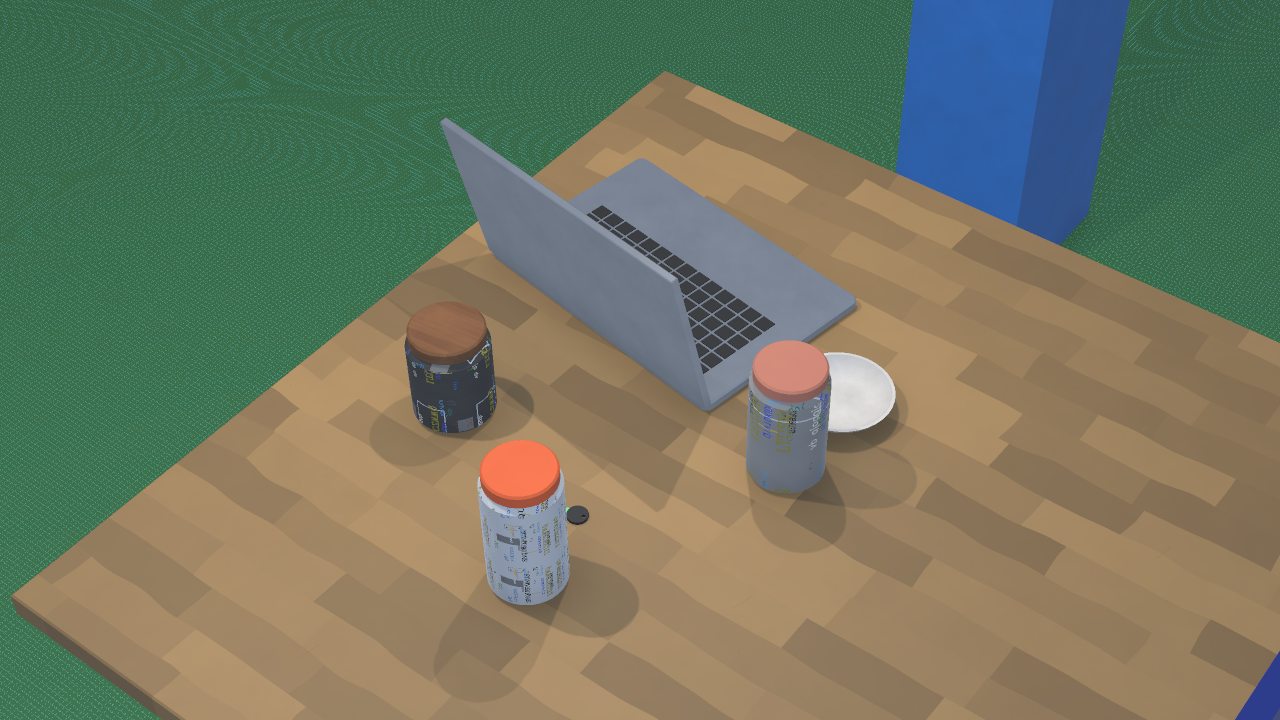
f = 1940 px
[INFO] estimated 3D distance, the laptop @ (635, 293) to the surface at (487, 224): 0.9 ft
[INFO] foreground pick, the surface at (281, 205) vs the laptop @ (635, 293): the laptop @ (635, 293)
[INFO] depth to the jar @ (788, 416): 5.8 ft
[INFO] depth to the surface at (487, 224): 6.7 ft
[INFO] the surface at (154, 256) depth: 11.1 ft
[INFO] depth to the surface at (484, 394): 6.2 ft
